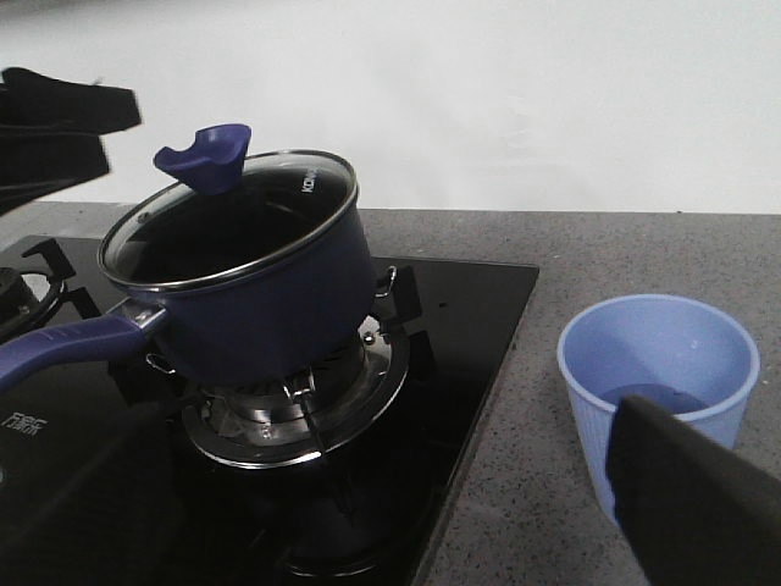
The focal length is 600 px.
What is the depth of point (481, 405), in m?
0.404
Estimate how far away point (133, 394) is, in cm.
49.8
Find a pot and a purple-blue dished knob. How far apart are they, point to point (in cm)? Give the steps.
Pot: at (239, 265), depth ≈ 32.5 cm
Purple-blue dished knob: at (210, 167), depth ≈ 36.2 cm
Offset across the image ≈ 6.6 cm
Depth offset = 36.2 - 32.5 = 3.7 cm
Distance = √(offset across the image² + depth offset²) = √(6.6² + 3.7²) = 7.6 cm
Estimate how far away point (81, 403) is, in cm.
50.3
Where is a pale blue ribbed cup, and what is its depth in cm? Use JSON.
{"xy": [657, 342], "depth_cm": 30.9}
